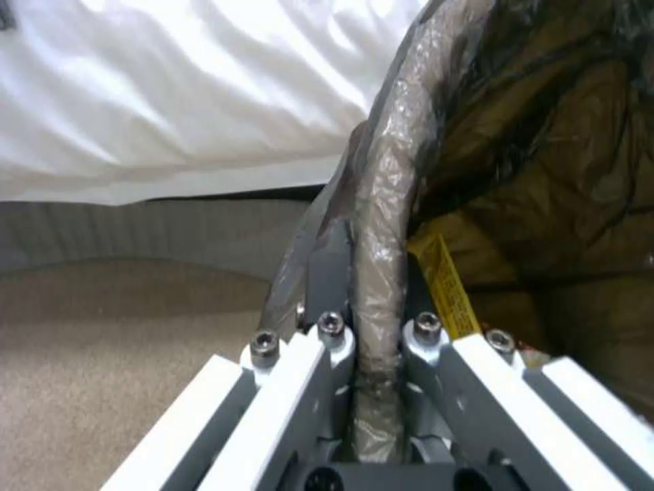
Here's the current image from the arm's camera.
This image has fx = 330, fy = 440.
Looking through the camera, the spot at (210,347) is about 597 mm away.
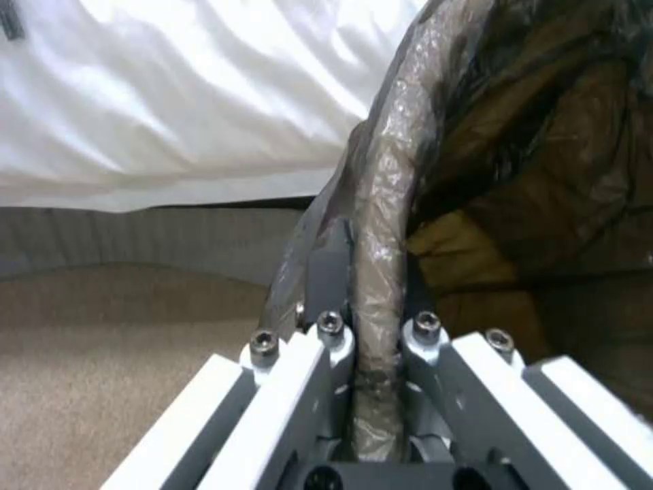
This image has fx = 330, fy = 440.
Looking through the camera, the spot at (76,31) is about 332 mm away.
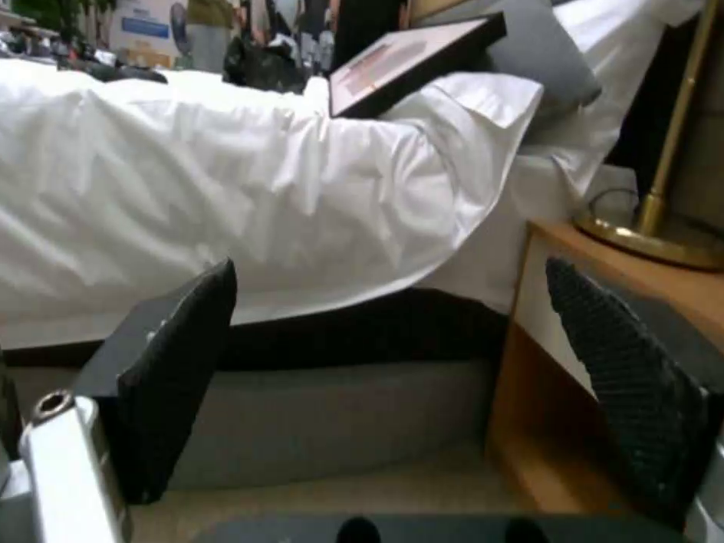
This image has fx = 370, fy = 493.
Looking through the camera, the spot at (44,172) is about 497 mm away.
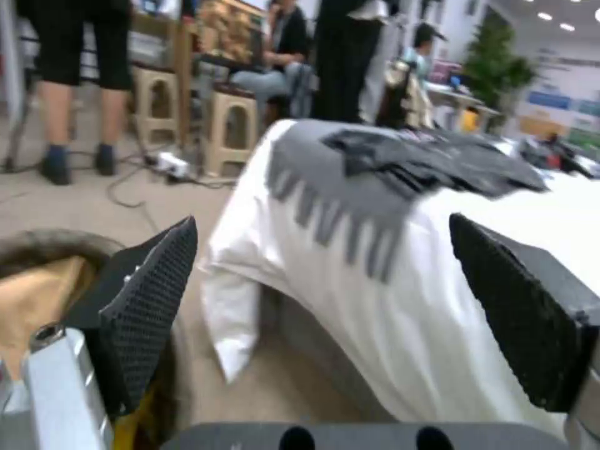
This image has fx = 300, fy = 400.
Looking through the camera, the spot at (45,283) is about 239 mm away.
